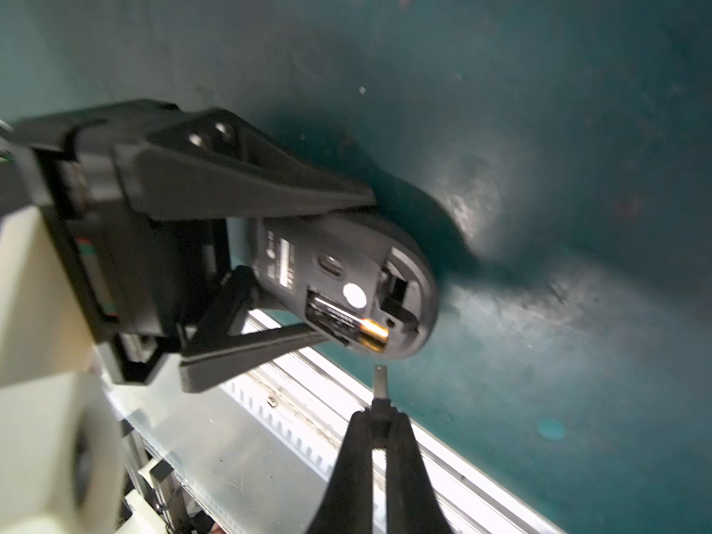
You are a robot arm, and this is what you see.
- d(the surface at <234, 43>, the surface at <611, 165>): 6 inches
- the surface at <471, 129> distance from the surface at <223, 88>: 5 inches
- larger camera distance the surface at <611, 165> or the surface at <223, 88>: the surface at <223, 88>
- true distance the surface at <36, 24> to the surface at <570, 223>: 14 inches
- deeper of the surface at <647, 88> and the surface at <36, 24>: the surface at <36, 24>
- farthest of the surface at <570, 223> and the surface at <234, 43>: the surface at <234, 43>
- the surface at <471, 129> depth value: 4 inches
